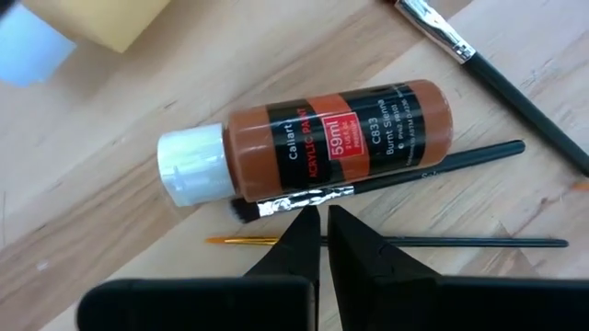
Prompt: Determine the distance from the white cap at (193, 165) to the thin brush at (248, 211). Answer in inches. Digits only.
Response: 1.4

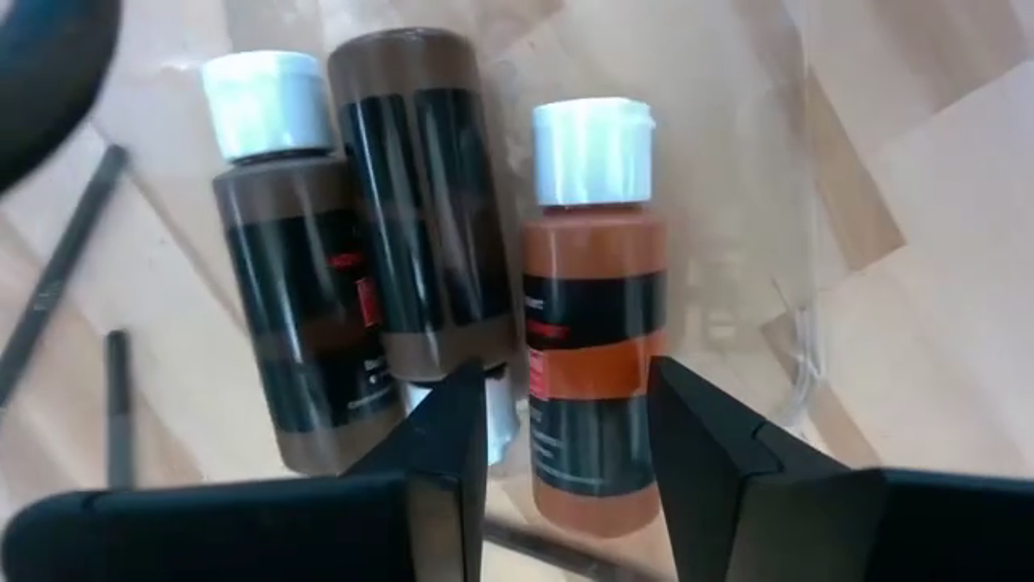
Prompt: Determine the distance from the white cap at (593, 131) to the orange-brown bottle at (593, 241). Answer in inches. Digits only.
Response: 0.8

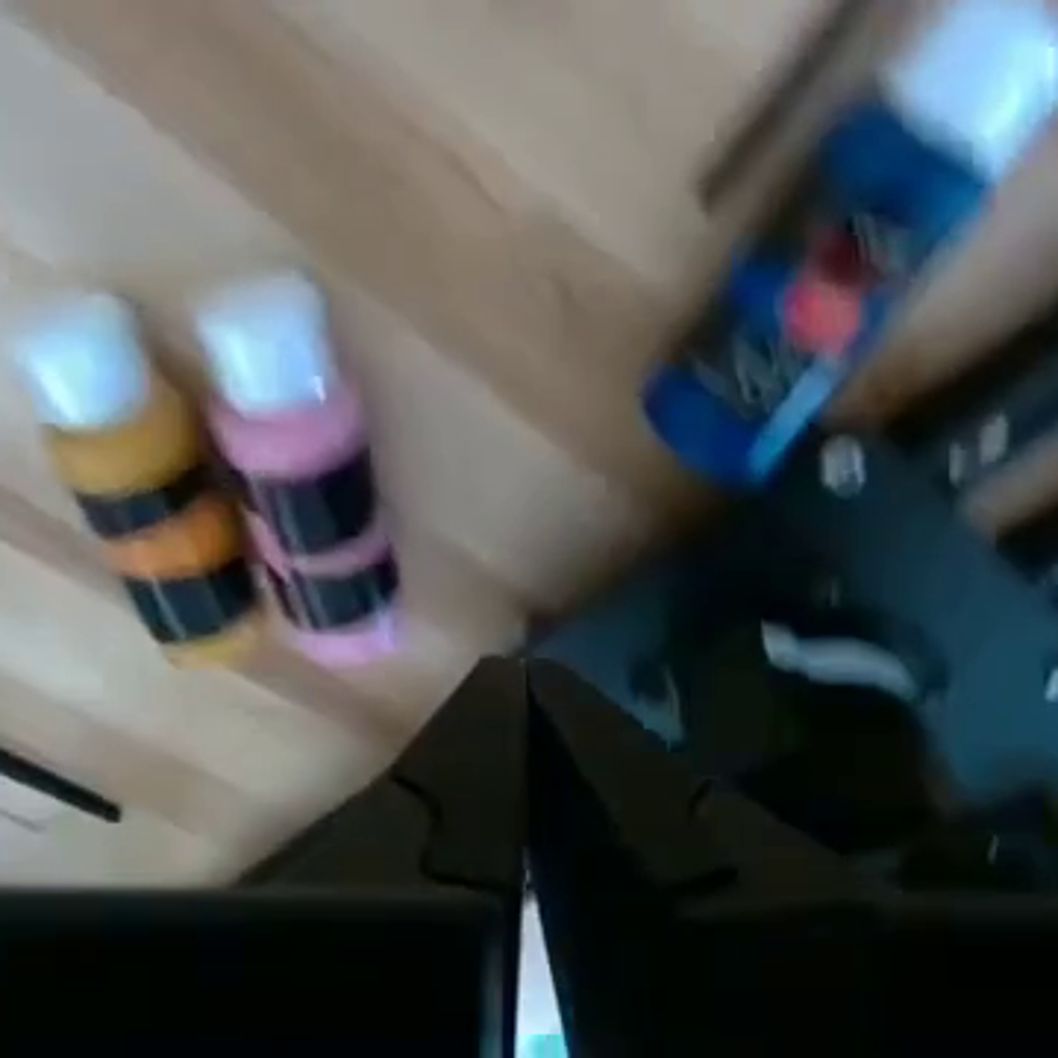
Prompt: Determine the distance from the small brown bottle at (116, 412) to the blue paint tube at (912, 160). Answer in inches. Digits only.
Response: 6.6

